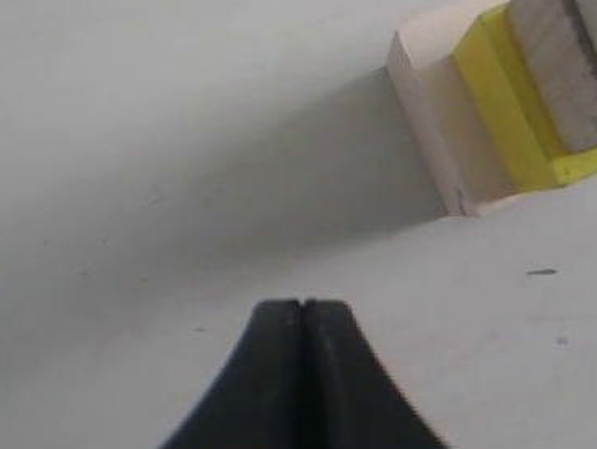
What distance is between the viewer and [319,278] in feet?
1.269

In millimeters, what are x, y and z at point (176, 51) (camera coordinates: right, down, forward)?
(-60, -85, 390)

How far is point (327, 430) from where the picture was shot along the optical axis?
0.284ft

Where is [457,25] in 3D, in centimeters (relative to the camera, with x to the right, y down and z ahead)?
(6.2, -7.7, 30.4)

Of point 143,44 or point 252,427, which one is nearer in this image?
point 252,427

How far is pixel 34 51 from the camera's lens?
394mm

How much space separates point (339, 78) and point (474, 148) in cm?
10.3

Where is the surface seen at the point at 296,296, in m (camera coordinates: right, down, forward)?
(-0.001, 0.034, 0.388)

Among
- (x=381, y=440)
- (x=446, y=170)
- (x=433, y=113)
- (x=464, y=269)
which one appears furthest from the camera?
(x=464, y=269)

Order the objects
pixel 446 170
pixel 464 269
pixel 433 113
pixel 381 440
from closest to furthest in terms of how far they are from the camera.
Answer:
pixel 381 440, pixel 433 113, pixel 446 170, pixel 464 269

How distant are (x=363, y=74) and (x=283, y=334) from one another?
0.295 meters

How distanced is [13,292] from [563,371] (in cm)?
26.4

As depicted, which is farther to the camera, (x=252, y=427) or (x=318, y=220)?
(x=318, y=220)

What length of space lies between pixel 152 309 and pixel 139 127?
0.291 ft

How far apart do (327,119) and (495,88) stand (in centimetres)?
13.2

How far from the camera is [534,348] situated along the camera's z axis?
1.252 ft

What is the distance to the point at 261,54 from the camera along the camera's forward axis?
38.7cm

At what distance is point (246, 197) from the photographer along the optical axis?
0.388 meters

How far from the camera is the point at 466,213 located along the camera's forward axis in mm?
330

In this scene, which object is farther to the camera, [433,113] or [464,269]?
[464,269]

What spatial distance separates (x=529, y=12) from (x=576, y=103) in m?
0.029

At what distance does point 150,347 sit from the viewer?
0.392 meters

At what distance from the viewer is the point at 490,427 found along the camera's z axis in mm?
383
